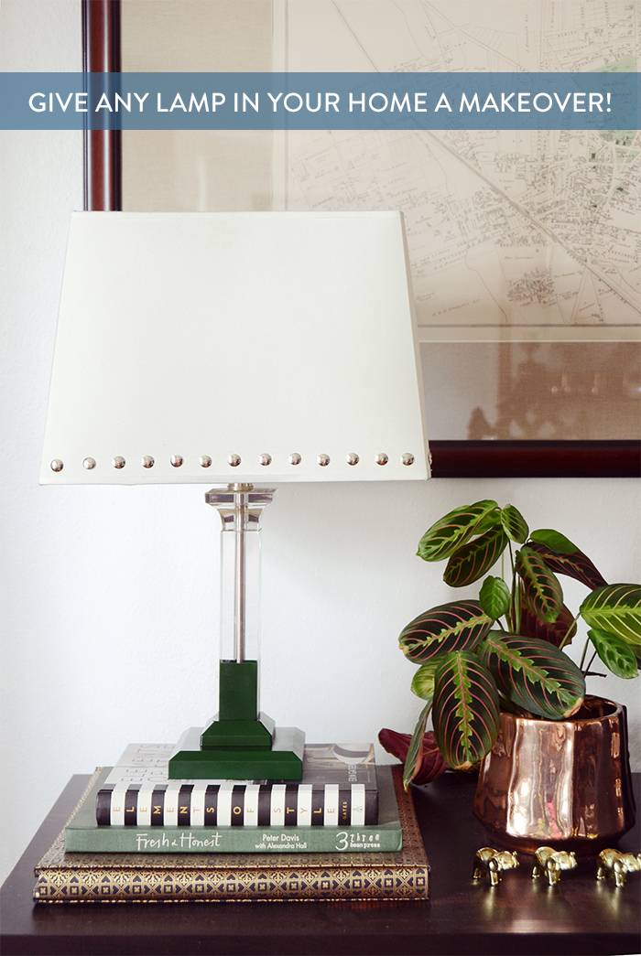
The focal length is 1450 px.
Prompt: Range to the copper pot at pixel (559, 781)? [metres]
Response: 1.24

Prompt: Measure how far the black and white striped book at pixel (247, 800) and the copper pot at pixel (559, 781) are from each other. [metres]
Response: 0.27

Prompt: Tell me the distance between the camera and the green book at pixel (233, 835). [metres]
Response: 1.21

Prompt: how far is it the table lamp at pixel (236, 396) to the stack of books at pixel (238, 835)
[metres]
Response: 0.37

